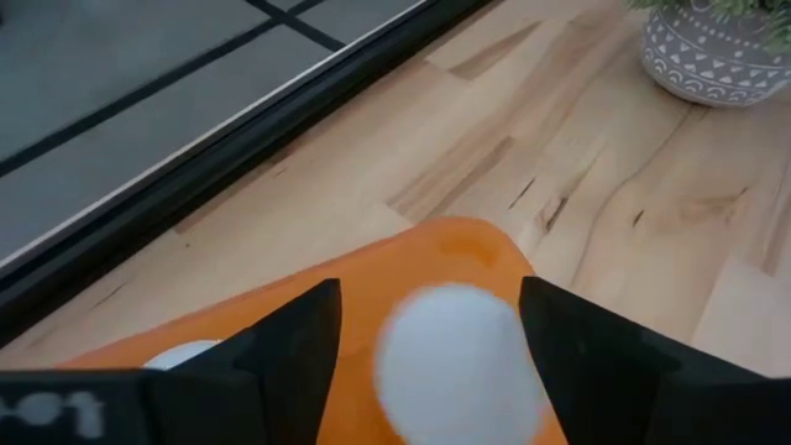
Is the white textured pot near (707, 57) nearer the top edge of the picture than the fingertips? yes
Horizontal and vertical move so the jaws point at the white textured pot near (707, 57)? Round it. right 0.17 m and up 0.07 m
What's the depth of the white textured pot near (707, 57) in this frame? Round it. 0.23 m
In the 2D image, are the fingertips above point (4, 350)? yes
